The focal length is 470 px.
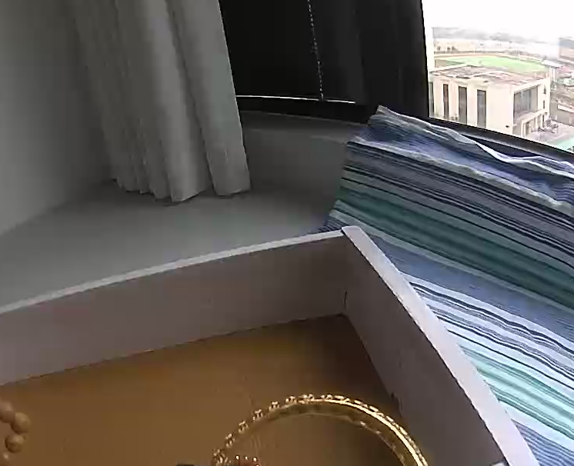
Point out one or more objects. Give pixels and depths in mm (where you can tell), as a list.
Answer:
- white curtain [151, 13]: 728 mm
- gold bangle [413, 459]

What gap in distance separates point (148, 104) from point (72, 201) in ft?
1.080

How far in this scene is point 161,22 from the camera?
0.743 m

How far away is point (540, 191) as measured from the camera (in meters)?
0.535

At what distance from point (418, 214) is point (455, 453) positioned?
0.406 metres

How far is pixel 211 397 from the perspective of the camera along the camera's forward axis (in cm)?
41.8

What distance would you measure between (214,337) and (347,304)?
0.489ft

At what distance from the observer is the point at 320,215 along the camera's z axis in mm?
764

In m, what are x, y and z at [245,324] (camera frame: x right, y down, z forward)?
(-0.045, 0.098, 0.499)

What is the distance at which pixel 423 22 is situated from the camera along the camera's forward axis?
0.706 metres

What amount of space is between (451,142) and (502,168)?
3.67 inches

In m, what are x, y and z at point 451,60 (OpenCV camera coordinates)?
(0.275, -0.296, 0.718)

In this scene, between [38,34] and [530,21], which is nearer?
[530,21]

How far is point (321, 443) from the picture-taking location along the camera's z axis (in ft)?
1.188

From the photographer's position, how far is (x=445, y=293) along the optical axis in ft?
1.788

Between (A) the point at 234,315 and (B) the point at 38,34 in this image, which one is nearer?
(A) the point at 234,315

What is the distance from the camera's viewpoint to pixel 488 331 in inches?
18.77

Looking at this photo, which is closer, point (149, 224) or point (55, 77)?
point (149, 224)
